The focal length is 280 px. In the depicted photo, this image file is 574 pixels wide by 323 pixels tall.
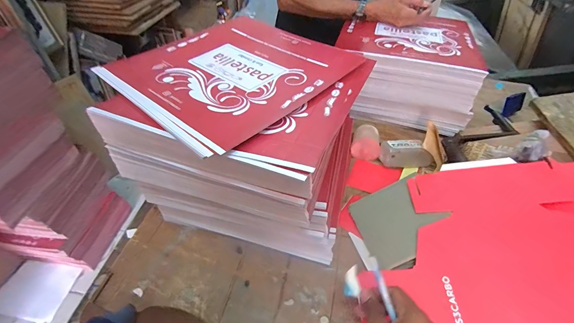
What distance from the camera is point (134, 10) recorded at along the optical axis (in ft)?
4.981

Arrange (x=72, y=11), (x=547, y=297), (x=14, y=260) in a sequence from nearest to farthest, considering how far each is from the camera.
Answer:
(x=547, y=297)
(x=14, y=260)
(x=72, y=11)

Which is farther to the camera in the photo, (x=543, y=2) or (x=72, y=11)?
(x=72, y=11)

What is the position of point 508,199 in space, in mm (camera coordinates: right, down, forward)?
(388, 66, 502)

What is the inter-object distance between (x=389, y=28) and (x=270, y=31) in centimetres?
35.4

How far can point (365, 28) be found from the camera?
29.36 inches

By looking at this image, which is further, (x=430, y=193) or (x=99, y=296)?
(x=430, y=193)

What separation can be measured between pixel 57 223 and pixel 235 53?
40.72 inches

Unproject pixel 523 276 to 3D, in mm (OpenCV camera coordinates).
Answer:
(365, 176, 444)

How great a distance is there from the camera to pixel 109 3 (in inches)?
55.69

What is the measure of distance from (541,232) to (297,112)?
445mm

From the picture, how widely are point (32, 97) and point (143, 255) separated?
0.727 metres

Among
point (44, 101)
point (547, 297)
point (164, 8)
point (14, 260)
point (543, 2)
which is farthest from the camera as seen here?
point (164, 8)

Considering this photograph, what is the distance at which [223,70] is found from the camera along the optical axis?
0.481 metres

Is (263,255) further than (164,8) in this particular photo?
No

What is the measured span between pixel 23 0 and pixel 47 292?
4.535 ft

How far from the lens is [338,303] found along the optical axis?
0.446m

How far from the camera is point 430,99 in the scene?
65.3 centimetres

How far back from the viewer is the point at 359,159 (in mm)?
661

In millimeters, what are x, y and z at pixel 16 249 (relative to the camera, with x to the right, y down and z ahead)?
(-1136, 370, 1176)

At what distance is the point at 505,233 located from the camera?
484 mm

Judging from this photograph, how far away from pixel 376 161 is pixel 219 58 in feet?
1.351

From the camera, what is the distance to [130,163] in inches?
17.95
